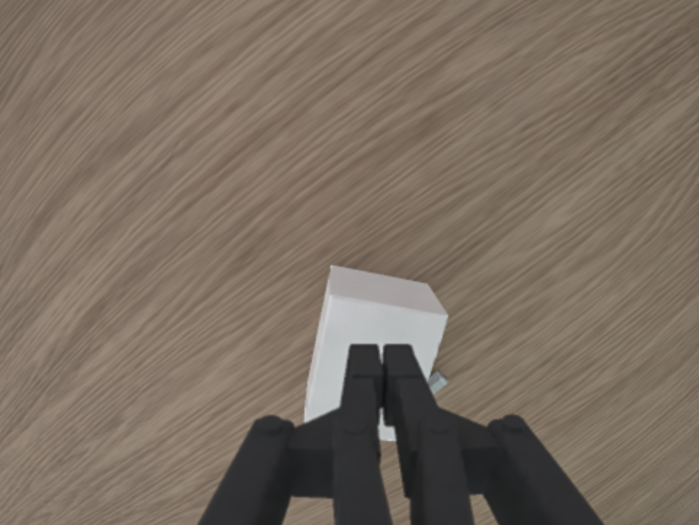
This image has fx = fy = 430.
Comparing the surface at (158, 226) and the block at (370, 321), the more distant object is the surface at (158, 226).
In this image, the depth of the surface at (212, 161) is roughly 14.8 cm.
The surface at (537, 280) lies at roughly 16.3 cm from the camera.
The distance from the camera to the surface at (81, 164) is 14.5 cm.
